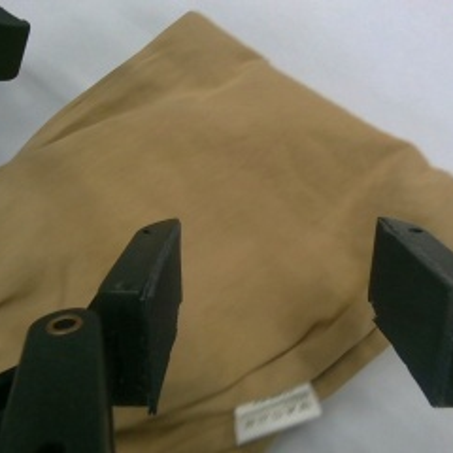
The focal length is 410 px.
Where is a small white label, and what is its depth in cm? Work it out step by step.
Position in the image: (274, 414)
Edges: (235, 426), (317, 399)
Span in pixels = √((317 - 235)² + (426 - 399)²) = 86 px
Actual span ≈ 2.7 cm
Distance = focal length · actual span / span in pixels = 410 · 2.7 / 86 = 12.9 cm
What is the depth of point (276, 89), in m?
0.202
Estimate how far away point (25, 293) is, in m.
0.163
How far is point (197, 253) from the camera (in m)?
0.164
